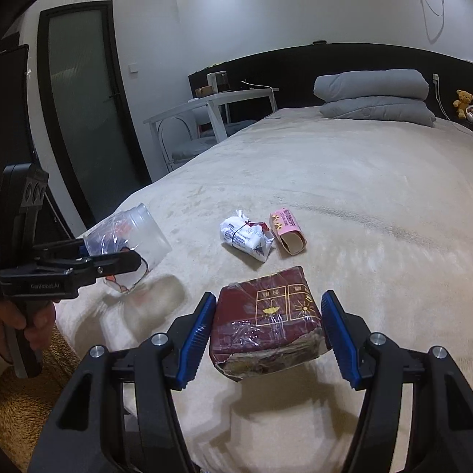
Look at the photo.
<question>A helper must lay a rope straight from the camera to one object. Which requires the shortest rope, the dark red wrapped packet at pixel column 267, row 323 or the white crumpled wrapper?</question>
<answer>the dark red wrapped packet</answer>
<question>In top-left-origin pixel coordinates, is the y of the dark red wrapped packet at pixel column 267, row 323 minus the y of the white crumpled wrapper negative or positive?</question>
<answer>positive</answer>
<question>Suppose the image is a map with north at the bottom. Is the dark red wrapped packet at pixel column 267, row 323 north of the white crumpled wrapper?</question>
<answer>yes</answer>
